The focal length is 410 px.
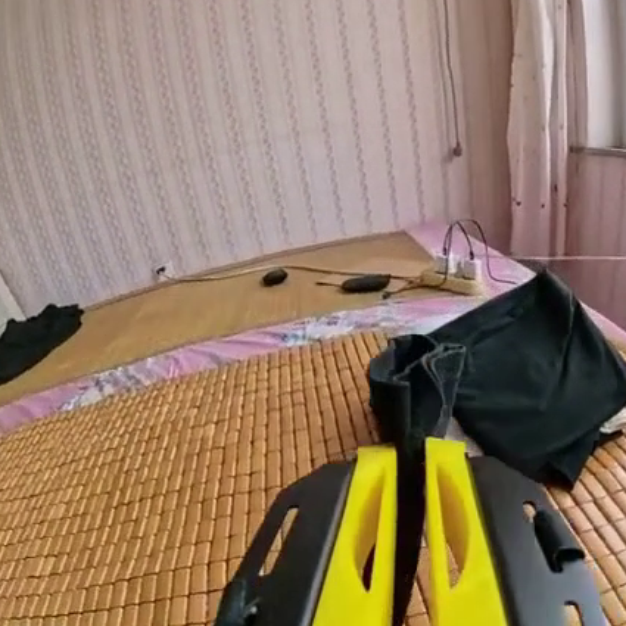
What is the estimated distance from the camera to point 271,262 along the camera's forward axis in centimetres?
192.6

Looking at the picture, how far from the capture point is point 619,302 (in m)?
1.52

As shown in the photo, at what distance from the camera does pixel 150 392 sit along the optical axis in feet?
3.30

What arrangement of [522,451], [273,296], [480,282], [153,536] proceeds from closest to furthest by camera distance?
[522,451], [153,536], [480,282], [273,296]

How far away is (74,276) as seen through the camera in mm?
2112

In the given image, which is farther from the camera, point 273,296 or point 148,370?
point 273,296

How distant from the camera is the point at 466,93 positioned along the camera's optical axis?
186.3 centimetres

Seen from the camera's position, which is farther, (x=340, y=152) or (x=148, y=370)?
(x=340, y=152)

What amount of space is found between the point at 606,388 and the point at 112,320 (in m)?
1.80

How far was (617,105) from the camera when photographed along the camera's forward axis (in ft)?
4.98

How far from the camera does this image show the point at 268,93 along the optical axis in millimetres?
1879

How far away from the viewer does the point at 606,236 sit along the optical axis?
61.29 inches

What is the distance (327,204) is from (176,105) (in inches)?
34.38

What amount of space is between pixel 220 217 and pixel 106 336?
81.1 cm

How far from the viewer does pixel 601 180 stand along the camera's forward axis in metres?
1.54

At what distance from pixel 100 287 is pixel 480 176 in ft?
6.61

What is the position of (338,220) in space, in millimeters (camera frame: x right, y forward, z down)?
(111, 2096, -463)

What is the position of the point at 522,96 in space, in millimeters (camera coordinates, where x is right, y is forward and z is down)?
(822, 1589, -1004)

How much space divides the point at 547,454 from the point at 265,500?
1.309 ft

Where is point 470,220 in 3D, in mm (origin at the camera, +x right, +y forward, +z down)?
(780, 2065, -512)

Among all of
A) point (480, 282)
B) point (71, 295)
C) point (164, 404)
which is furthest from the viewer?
point (71, 295)

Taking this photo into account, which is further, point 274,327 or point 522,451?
point 274,327

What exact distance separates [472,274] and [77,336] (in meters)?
1.58
